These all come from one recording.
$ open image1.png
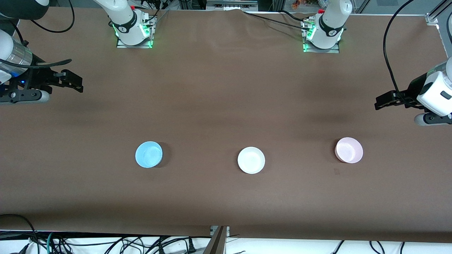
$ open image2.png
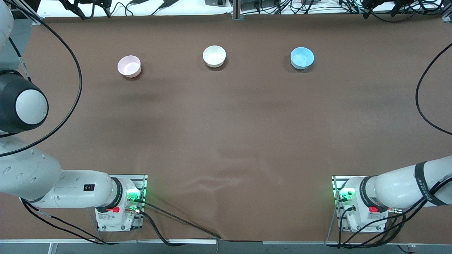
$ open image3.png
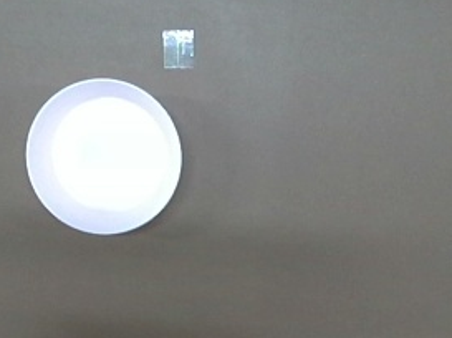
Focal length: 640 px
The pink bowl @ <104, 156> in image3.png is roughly 0.13 m across.
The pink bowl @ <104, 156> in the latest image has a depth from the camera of 0.54 m.
